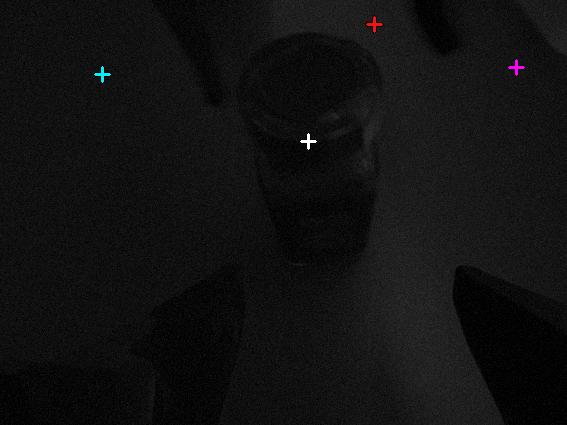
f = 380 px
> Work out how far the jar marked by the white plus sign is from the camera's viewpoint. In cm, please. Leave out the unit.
10.8
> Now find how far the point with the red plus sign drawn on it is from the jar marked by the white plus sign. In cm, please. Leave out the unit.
21.6
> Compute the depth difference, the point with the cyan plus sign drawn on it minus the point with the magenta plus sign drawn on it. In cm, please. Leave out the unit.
4.8
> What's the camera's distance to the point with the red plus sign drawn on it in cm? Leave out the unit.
27.8
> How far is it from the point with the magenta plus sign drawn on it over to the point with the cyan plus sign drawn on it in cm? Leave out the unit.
29.1
